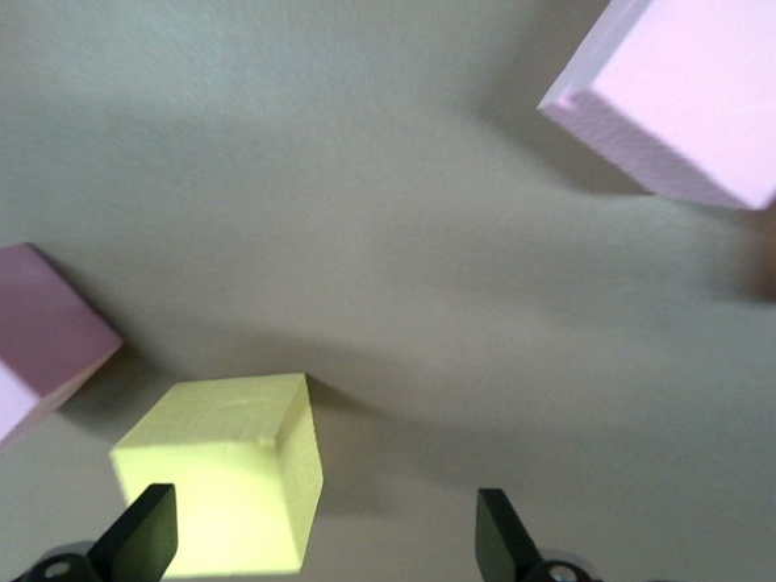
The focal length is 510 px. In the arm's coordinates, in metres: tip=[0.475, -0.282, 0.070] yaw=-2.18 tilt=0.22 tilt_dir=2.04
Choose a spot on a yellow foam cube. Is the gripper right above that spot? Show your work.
Yellow foam cube: pixel (233, 441)
Spot straight below the gripper: (354, 407)
Offset right in the image ≈ -0.038 m
Offset up in the image ≈ 0.014 m (measured in the arm's xy plane; from this camera angle, the point appears below the landing spot)
Image right, in the arm's axes = (cos(yaw), sin(yaw)) = (cos(-2.18), sin(-2.18)) = (-0.572, -0.820)
Image up, in the arm's axes = (-sin(yaw), cos(yaw)) = (0.820, -0.572)
Move = offset right · image right + offset up · image up = -0.038 · (-0.572, -0.820) + 0.014 · (0.820, -0.572) = (0.033, 0.023) m
Goal = tip + move = (0.475, -0.282) + (0.033, 0.023) = (0.508, -0.259) m
Length of the move = √(0.033² + 0.023²) = 0.040 m
Lined up (within 0.02 m)? 0.040 ≥ 0.02, so no
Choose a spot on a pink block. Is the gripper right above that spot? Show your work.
Pink block: pixel (20, 341)
Spot straight below the gripper: (354, 407)
Offset right in the image ≈ -0.123 m
Offset up in the image ≈ 0.047 m
Image right, in the arm's axes = (cos(yaw), sin(yaw)) = (cos(-2.18), sin(-2.18)) = (-0.572, -0.820)
Image up, in the arm's axes = (-sin(yaw), cos(yaw)) = (0.820, -0.572)
Move = offset right · image right + offset up · image up = -0.123 · (-0.572, -0.820) + 0.047 · (0.820, -0.572) = (0.109, 0.074) m
Goal = tip + move = (0.475, -0.282) + (0.109, 0.074) = (0.584, -0.208) m
Length of the move = √(0.109² + 0.074²) = 0.132 m
Lined up (within 0.02 m)? 0.132 ≥ 0.02, so no
